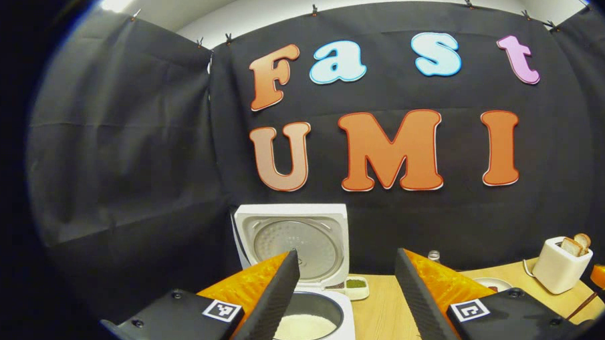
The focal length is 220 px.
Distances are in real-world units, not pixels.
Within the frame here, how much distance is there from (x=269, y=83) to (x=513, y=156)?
3.687ft

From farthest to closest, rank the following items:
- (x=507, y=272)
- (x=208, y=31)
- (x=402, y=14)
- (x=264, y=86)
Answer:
(x=208, y=31), (x=264, y=86), (x=402, y=14), (x=507, y=272)

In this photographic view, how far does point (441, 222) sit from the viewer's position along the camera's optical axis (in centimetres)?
62.8

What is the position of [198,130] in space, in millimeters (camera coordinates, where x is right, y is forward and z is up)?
(-580, 1056, 236)

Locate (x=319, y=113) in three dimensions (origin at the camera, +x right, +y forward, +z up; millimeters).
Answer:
(63, 843, 260)

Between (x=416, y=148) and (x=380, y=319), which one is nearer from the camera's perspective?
(x=380, y=319)

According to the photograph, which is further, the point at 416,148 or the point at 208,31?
the point at 208,31

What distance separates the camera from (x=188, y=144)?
3.216 ft

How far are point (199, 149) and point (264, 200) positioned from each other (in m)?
0.464

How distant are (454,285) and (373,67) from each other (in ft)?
2.800

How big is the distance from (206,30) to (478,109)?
179.6 centimetres

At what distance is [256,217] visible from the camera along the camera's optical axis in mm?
451

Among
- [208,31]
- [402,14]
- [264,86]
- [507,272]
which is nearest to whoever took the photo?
[507,272]

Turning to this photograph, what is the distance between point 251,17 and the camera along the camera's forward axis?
106.1cm

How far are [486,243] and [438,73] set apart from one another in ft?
2.524

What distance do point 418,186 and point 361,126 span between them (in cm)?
32.5

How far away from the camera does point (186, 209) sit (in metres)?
0.892

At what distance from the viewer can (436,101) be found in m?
0.604

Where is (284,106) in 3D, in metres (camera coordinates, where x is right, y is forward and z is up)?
(-0.090, 0.936, 0.326)

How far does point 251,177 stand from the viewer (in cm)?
113.5

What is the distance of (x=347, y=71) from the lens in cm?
77.2

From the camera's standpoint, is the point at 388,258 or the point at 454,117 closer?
the point at 454,117

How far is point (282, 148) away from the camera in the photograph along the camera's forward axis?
0.960 metres
